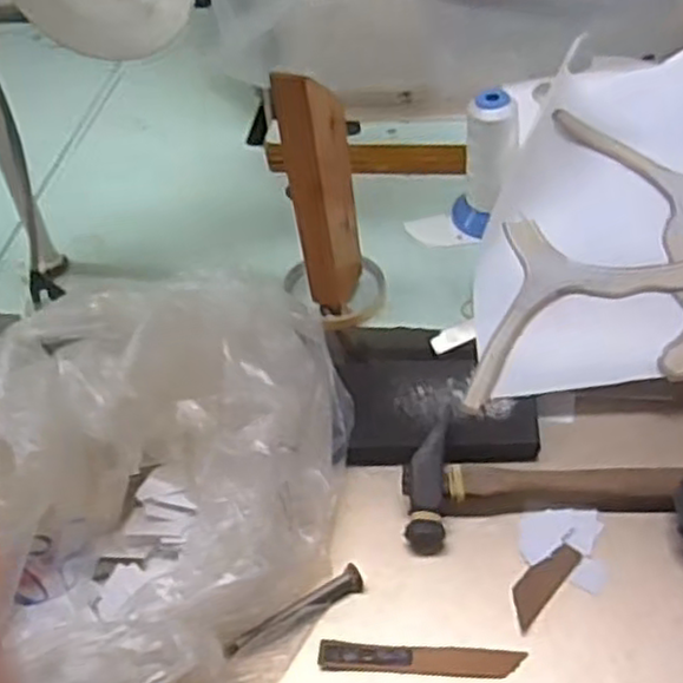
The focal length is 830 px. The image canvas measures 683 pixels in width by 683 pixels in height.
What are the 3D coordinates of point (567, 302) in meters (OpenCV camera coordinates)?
(0.175, -0.030, 0.633)

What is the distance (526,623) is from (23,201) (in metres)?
0.481

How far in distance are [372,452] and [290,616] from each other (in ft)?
0.412

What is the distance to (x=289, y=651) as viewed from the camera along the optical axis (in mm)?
505

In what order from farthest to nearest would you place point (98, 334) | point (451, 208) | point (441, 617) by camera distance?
point (451, 208)
point (98, 334)
point (441, 617)

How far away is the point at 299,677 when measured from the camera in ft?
1.613

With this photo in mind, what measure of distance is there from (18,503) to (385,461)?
9.28 inches

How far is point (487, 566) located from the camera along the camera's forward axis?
532 millimetres

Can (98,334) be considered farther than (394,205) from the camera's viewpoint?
No

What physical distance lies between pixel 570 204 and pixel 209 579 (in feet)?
1.374

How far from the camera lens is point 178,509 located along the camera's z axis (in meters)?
0.562

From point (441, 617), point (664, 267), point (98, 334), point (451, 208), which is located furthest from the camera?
point (451, 208)

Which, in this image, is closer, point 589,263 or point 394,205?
point 589,263

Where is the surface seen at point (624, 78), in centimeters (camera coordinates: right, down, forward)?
(26.0, -24.0, 76.2)

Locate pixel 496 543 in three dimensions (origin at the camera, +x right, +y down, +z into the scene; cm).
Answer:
(10.3, 13.5, 54.2)

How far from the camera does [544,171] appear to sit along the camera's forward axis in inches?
27.53

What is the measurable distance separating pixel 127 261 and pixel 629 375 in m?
0.438

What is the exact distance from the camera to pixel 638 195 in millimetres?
685

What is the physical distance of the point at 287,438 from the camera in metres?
0.526

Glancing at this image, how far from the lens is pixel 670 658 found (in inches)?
18.67

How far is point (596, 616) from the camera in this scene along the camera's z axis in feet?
1.638

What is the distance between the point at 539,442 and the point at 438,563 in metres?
0.118
